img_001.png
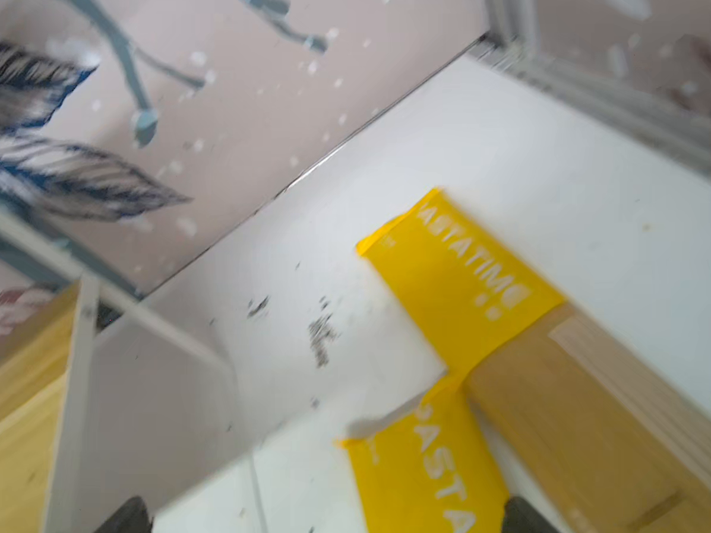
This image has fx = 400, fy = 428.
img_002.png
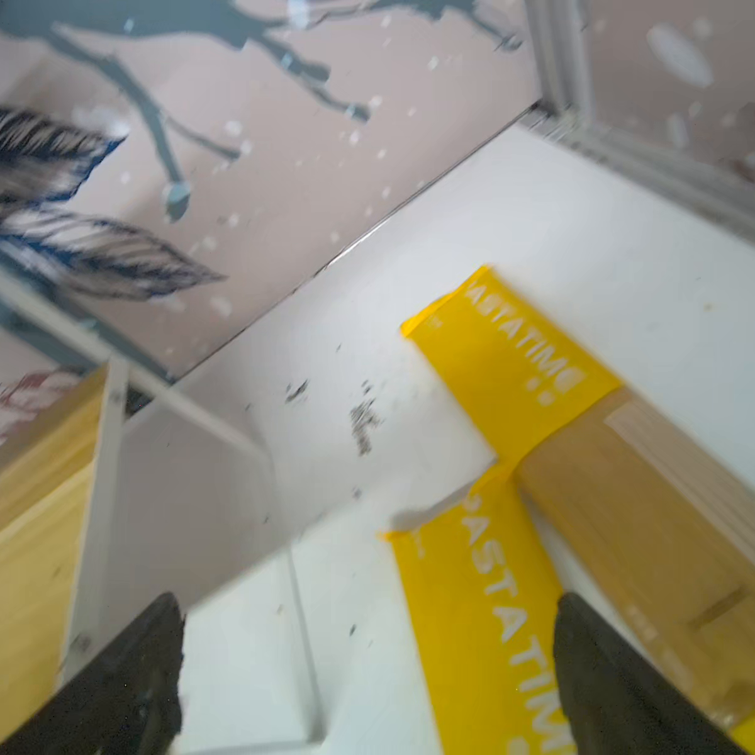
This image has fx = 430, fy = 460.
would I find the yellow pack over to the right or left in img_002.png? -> right
